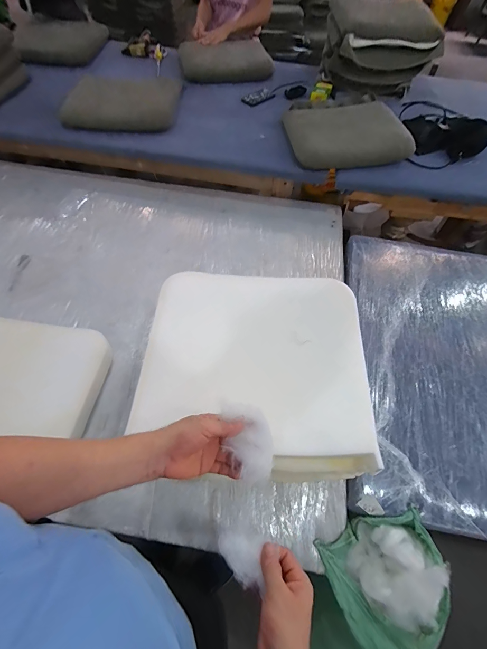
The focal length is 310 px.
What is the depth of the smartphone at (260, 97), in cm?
138.2
